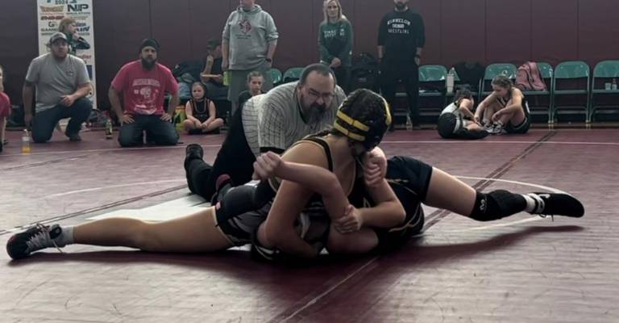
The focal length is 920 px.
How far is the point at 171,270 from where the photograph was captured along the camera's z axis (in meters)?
4.09

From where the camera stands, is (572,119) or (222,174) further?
(572,119)

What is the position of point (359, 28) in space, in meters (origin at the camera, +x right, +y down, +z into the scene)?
(0.81, -2.17, 15.05)

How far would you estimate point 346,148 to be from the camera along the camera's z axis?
12.8 ft

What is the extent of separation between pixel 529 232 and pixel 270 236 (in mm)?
1528

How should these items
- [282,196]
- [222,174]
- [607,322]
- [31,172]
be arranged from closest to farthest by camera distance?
1. [607,322]
2. [282,196]
3. [222,174]
4. [31,172]

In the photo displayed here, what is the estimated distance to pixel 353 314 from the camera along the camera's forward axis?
10.8ft

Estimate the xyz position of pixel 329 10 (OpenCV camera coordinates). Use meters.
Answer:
(0.27, -2.07, 12.63)

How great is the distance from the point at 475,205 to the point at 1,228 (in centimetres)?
272

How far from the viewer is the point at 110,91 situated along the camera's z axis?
37.4 feet

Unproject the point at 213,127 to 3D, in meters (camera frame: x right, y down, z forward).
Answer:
(-1.32, -0.46, 12.60)

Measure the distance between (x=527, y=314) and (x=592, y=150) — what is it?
21.1 feet

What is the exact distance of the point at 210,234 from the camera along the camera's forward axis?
4.33 meters

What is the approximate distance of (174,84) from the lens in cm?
1144

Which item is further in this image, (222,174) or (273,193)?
(222,174)

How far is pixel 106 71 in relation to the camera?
16422 millimetres

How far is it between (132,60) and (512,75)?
6.65m

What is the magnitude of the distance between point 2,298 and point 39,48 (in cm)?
1289

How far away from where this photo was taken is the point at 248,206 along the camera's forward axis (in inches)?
163

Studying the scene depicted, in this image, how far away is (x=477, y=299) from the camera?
11.3ft

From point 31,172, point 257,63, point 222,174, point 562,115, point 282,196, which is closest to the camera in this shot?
point 282,196

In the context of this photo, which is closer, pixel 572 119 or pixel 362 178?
pixel 362 178

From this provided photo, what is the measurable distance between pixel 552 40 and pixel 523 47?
445 mm
